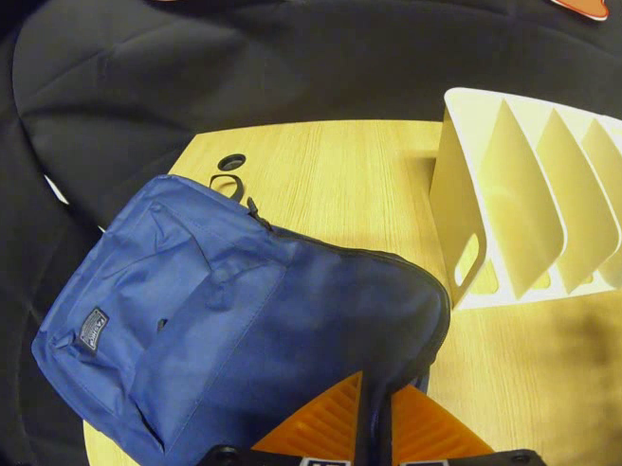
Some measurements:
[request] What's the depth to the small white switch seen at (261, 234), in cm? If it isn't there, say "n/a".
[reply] n/a
